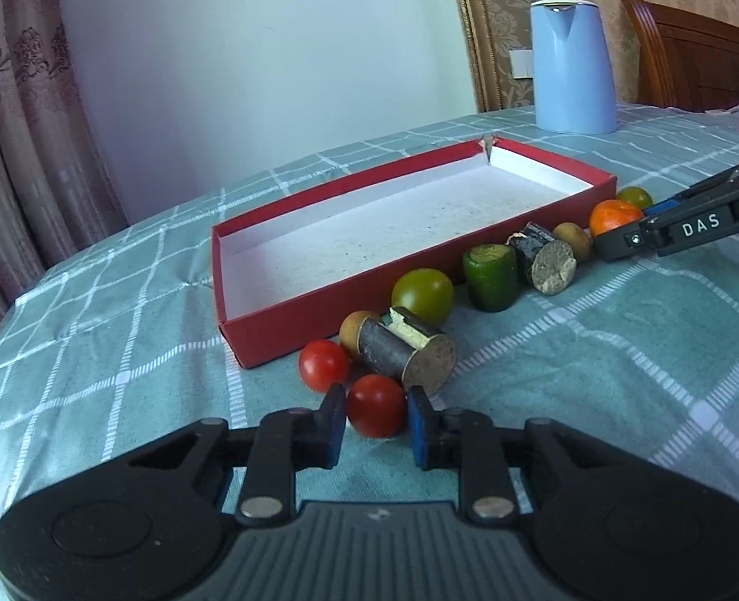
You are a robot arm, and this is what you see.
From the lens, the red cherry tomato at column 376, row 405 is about 144 mm away.
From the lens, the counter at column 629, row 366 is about 158 mm away.
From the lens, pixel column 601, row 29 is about 448 mm away.
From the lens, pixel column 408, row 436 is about 160 mm away.
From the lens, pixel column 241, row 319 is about 207 mm away.
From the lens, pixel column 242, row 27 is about 943 mm away.
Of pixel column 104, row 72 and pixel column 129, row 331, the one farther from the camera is pixel column 104, row 72.
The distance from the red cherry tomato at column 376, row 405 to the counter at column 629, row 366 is 123 mm.
